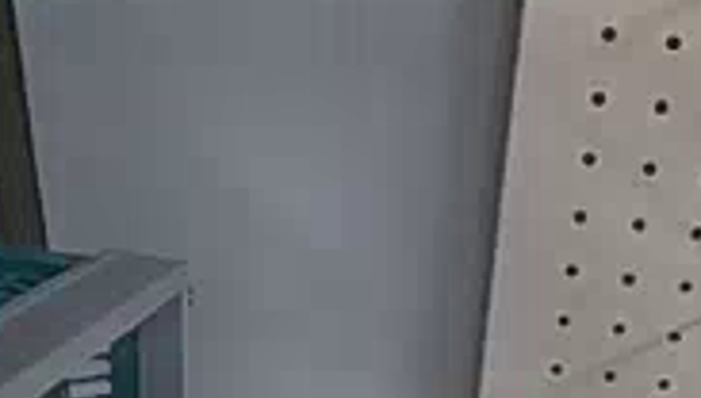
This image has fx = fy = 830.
The real-world distance between pixel (515, 369) and pixel (507, 269) is approximately 2.3 inches.
Judging by eye, pixel (515, 311) is 16.6 inches from the camera.
In this image, the depth of pixel (404, 139) is roughly 17.2 inches.
A straight line from pixel (515, 311) to pixel (587, 223) would be 2.4 inches long.
In the real scene, pixel (511, 139) and pixel (649, 132) are separated by 2.5 inches, point to point.
